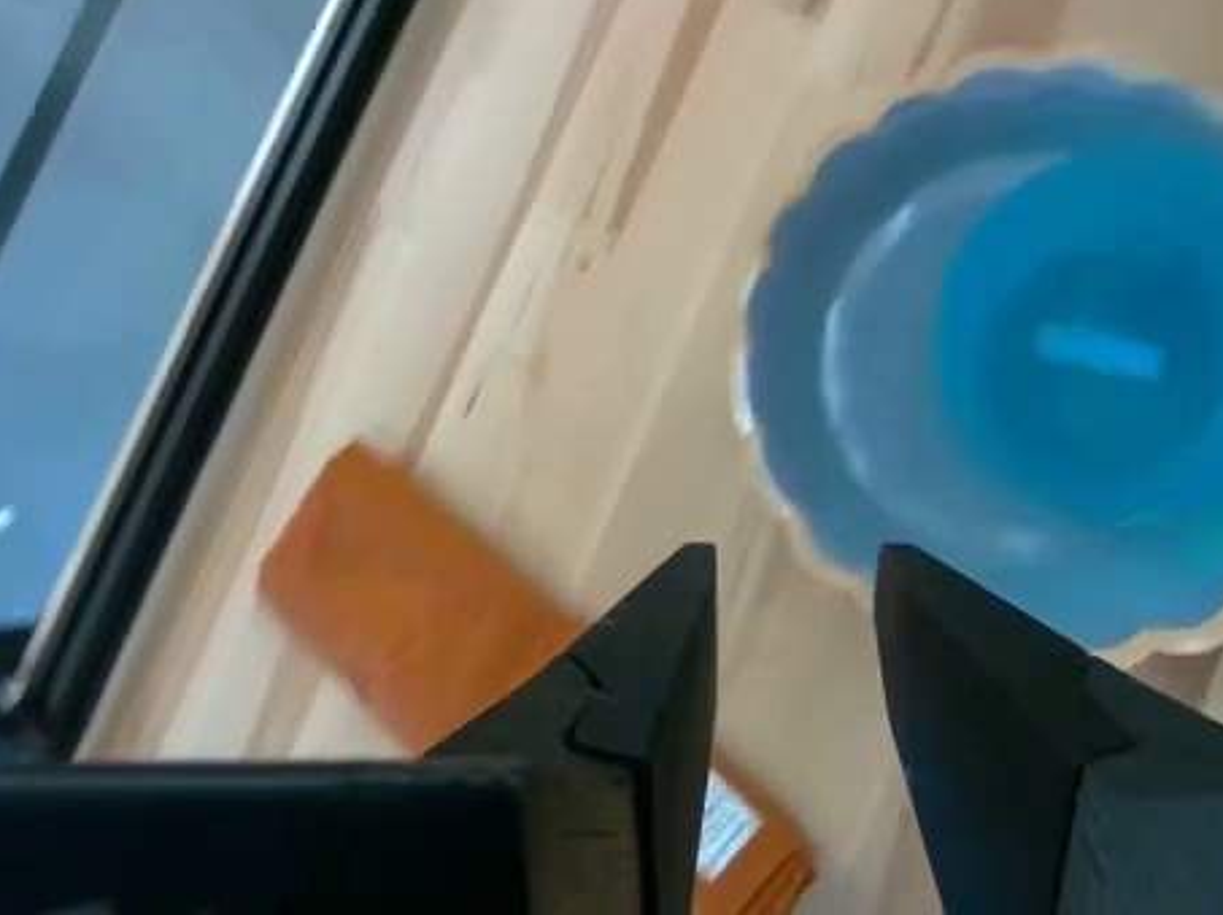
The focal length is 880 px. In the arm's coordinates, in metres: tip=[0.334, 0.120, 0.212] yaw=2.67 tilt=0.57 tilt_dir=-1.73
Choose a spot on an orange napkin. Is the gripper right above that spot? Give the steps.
Orange napkin: at (398, 595)
Spot straight below the gripper: (881, 602)
Offset right in the image ≈ -0.182 m
Offset up in the image ≈ 0.004 m
Image right, in the arm's axes = (cos(yaw), sin(yaw)) = (cos(2.67), sin(2.67)) = (-0.891, 0.454)
Image up, in the arm's axes = (-sin(yaw), cos(yaw)) = (-0.454, -0.891)
Move = offset right × image right + offset up × image up = -0.182 × (-0.891, 0.454) + 0.004 × (-0.454, -0.891) = (0.160, -0.086) m
Target = tip + move = (0.334, 0.120) + (0.160, -0.086) = (0.494, 0.034) m
Length of the move = √(0.160² + (-0.086)²) = 0.182 m
Lined up (within 0.02 m)? 0.182 ≥ 0.02, so no
